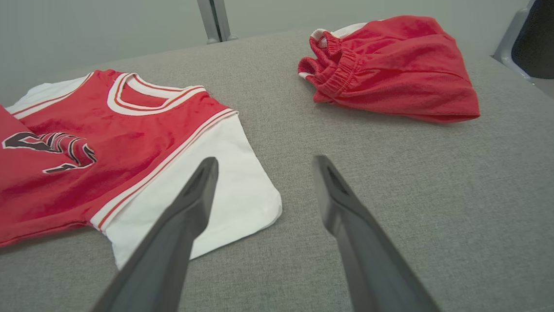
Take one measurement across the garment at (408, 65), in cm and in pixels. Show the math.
True size ≈ 15.9 cm
Endpoints: (312, 49), (467, 76)
Size in pixels = √((467 - 312)² + (76 - 49)²) = 157 px
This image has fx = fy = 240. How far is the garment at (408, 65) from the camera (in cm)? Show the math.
Depth = focal length × true size / size in pixels = 240 × 15.9 / 157 = 24.3 cm
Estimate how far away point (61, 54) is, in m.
0.79
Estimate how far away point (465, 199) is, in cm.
19.1
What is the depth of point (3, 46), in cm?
75.2
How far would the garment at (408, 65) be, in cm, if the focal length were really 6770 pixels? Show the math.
Depth = focal length × true size / size in pixels = 6770 × 15.9 / 157 = 685.6 cm
